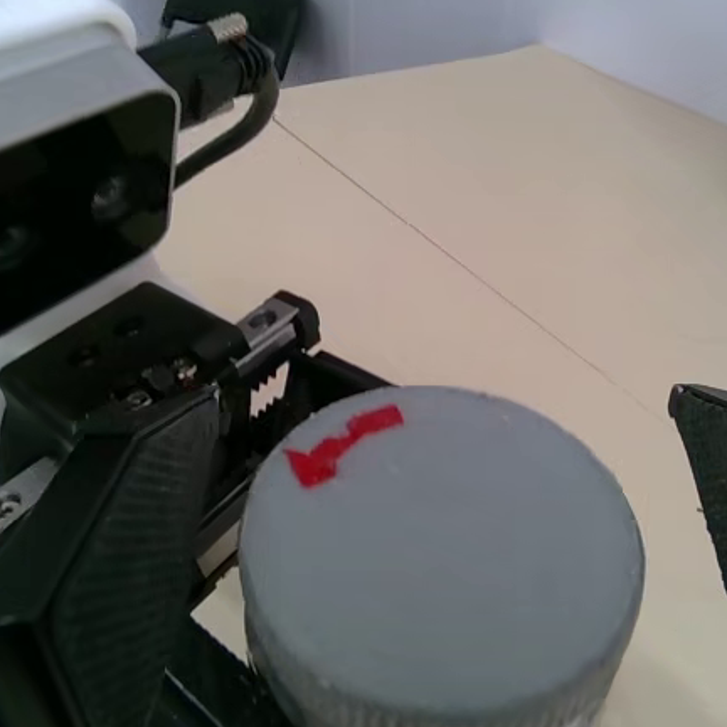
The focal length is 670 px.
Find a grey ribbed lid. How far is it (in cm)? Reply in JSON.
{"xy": [443, 593], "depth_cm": 6.8}
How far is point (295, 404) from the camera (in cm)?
14.5
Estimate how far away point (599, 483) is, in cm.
8.1
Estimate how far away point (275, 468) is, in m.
0.080
